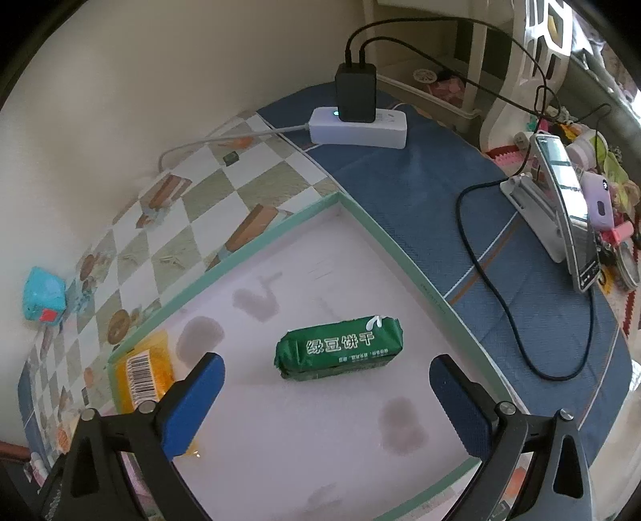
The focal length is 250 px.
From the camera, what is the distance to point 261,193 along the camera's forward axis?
0.247 meters

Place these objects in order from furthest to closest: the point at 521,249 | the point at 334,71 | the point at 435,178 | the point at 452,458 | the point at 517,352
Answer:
the point at 334,71 > the point at 435,178 > the point at 521,249 > the point at 517,352 > the point at 452,458

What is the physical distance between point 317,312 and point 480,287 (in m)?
0.139

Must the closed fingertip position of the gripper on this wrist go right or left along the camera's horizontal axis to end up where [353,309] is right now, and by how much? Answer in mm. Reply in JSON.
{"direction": "right", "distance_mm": 21}

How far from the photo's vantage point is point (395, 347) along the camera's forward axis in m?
0.135

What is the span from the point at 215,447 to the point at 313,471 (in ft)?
0.277

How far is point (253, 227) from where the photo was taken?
23.0 centimetres

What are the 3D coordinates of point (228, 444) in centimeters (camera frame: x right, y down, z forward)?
(-7.9, 13.3, 15.9)

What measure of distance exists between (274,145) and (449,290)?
0.265m

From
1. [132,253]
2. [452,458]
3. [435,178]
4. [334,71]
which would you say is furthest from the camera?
[334,71]

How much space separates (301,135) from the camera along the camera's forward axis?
0.279 m

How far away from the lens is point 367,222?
18.9cm

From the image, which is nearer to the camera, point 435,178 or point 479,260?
point 479,260

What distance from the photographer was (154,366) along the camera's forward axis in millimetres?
156

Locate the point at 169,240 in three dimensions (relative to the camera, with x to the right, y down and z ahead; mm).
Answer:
(-184, -50, 248)

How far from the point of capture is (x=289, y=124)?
295 mm

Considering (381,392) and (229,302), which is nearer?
(381,392)

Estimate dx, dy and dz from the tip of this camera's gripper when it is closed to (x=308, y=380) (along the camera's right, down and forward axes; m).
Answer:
(-0.013, 0.036, 0.043)

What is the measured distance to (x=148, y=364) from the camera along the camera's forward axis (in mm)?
152

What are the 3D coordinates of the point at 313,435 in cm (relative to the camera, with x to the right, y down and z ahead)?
(-0.9, 11.3, 15.7)

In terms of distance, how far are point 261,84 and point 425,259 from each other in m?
0.372

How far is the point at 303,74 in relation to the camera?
0.316 m

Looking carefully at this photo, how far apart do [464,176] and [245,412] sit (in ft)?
1.036

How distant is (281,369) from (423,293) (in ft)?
0.383

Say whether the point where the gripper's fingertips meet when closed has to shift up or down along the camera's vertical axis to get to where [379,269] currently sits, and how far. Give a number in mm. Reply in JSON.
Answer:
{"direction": "up", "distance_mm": 47}

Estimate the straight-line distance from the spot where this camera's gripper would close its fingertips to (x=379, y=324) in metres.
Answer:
0.035

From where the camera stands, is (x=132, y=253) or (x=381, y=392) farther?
(x=132, y=253)
